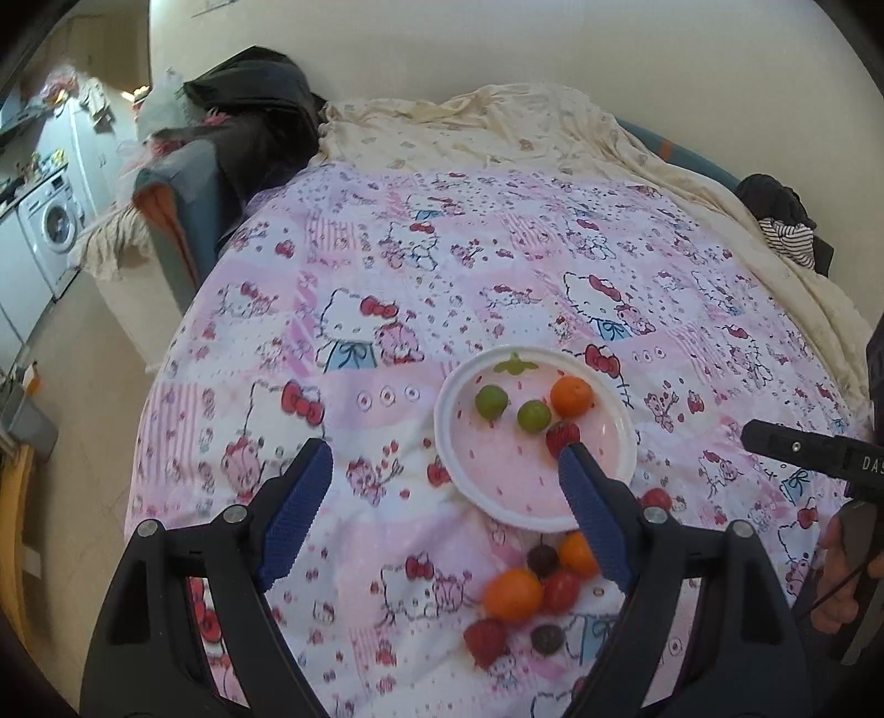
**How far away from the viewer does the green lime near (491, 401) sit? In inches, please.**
Close to 12.2 in.

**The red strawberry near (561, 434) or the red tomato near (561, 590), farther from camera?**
The red strawberry is further.

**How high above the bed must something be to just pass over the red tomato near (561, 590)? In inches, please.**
It reaches 0.8 in.

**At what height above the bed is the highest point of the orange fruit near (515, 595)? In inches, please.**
It reaches 1.0 in.

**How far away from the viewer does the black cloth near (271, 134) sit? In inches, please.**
Roughly 29.2 in from the viewpoint.

